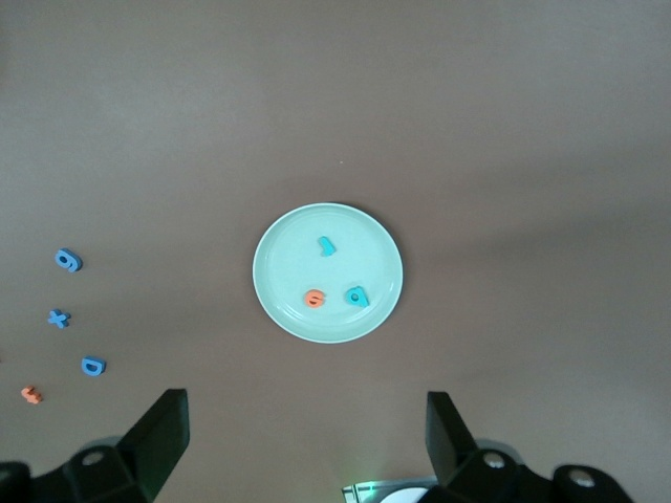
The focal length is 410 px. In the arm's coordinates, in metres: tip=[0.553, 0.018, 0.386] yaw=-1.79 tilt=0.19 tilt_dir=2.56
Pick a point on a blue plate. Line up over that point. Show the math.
Blue plate: pixel (329, 248)
Where the gripper would land: (346, 215)
Offset right in the image ≈ -0.022 m
Offset up in the image ≈ -0.047 m
Image right, in the arm's axes = (cos(yaw), sin(yaw)) = (cos(-1.79), sin(-1.79)) = (-0.217, -0.976)
Image up, in the arm's axes = (-sin(yaw), cos(yaw)) = (0.976, -0.217)
Move = offset right * image right + offset up * image up = -0.022 * (-0.217, -0.976) + (-0.047) * (0.976, -0.217) = (-0.041, 0.032) m
New position = tip + move = (0.553, 0.018) + (-0.041, 0.032) = (0.512, 0.050) m
Length of the move = sqrt((-0.041)^2 + 0.032^2) = 0.052 m
Already lined up (within 0.02 m)? 0.052 >= 0.02, so no
